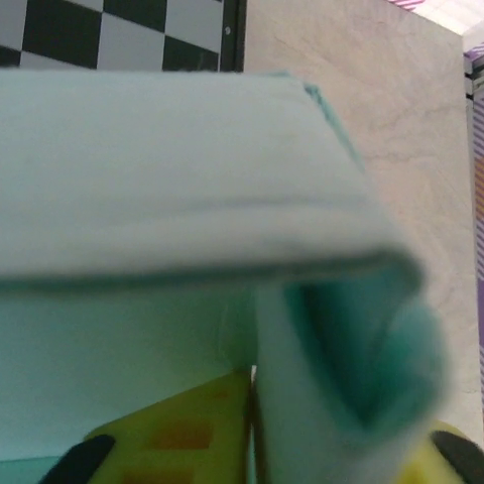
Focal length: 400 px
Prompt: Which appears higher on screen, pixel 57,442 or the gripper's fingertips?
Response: the gripper's fingertips

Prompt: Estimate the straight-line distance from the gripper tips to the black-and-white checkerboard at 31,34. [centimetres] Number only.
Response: 24.5

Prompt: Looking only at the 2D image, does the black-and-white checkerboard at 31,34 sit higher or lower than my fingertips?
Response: higher

